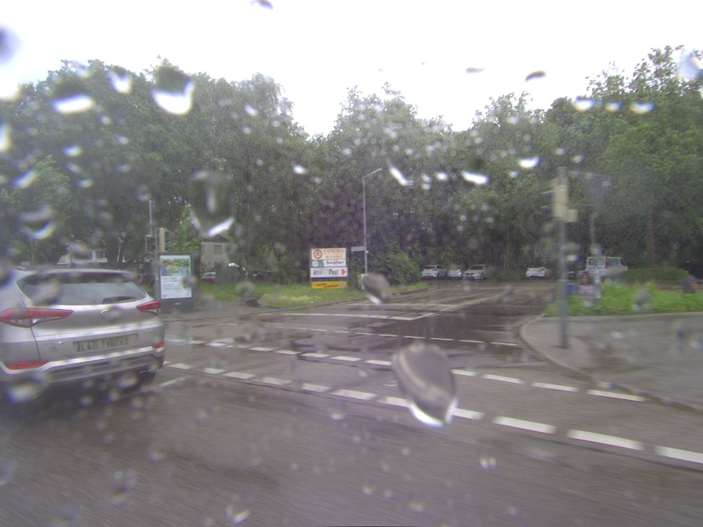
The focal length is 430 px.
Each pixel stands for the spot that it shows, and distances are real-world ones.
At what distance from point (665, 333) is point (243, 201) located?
123 feet

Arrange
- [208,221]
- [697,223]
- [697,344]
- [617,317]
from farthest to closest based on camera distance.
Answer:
[208,221] → [697,223] → [617,317] → [697,344]

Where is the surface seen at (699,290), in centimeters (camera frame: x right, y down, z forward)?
(1092, 80, 1312)

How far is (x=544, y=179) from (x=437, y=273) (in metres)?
14.1

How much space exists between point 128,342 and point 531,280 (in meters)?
38.9

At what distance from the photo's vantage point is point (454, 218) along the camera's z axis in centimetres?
4359

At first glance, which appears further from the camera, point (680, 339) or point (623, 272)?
point (623, 272)

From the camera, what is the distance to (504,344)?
886 cm

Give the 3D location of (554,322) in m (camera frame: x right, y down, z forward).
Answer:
(5.46, 1.53, 11.38)

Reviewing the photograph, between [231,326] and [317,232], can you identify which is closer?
[231,326]

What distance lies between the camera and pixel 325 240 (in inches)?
1320

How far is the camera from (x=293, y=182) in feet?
127

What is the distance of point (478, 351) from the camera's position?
8210mm

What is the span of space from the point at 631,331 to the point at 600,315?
3.37 meters

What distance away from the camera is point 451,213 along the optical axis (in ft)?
143

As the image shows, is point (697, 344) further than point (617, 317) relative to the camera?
No

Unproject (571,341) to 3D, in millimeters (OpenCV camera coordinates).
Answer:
(4376, 1494, 8380)

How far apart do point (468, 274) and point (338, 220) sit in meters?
14.9

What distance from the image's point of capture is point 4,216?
79.2ft

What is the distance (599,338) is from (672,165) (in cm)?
2636

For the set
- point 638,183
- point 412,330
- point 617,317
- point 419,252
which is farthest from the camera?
point 419,252

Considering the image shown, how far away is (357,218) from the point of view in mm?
32781

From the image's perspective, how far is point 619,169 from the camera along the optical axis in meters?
31.0
